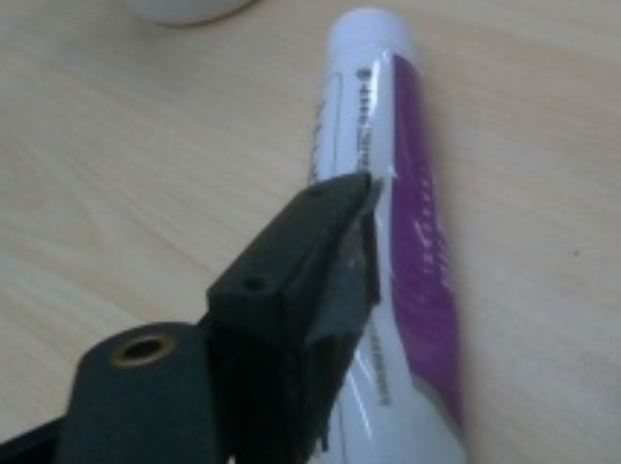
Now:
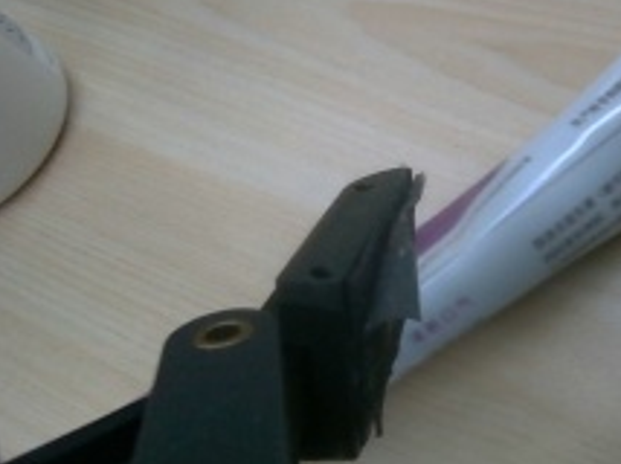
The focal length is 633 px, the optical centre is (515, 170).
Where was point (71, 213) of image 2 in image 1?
[282, 20]
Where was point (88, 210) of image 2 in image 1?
[296, 19]
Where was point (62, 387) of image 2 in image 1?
[270, 113]
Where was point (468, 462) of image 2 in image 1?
[587, 159]
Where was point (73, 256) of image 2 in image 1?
[283, 44]
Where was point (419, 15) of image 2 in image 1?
out of view
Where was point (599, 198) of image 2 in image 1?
moved
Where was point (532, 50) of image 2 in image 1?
out of view
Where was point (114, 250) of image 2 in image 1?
[315, 41]
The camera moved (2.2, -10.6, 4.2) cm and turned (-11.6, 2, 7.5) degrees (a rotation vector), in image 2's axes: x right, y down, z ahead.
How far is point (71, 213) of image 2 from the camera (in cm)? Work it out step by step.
In image 1: (282, 20)
Lens distortion: small
Without the rotation = (282, 20) rotated by (11.6, -2, -7.5) degrees = (212, -90)
Shift in y = -90 − 213 = -303 px
Pixels from centre = -90 − 170 = -260 px
Depth = (focal length × move down − pixels from centre × move ahead) / shift = (633 × (-10.6) − (-260) × 4.2) / (-303) = (-6709.8 − (-1092)) / (-303) = -5617.8 / (-303) = 18.5 cm
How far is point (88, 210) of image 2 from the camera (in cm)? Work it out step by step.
In image 1: (296, 19)
Lens distortion: small
Without the rotation = (296, 19) rotated by (11.6, -2, -7.5) degrees = (227, -93)
Shift in y = -93 − 210 = -303 px
Pixels from centre = -93 − 170 = -263 px
Depth = (focal length × move down − pixels from centre × move ahead) / shift = (633 × (-10.6) − (-263) × 4.2) / (-303) = (-6709.8 − (-1104.6)) / (-303) = -5605.2 / (-303) = 18.5 cm
